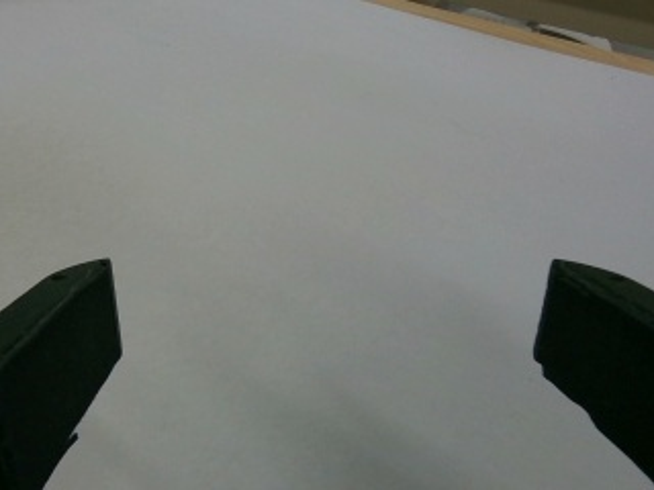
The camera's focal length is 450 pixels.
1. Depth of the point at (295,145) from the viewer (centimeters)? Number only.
23.5
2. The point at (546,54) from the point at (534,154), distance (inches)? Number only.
5.6
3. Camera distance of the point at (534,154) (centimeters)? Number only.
25.0
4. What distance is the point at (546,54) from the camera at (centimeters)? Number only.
34.5
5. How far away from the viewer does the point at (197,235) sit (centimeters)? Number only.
18.3
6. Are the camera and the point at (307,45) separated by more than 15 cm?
Yes
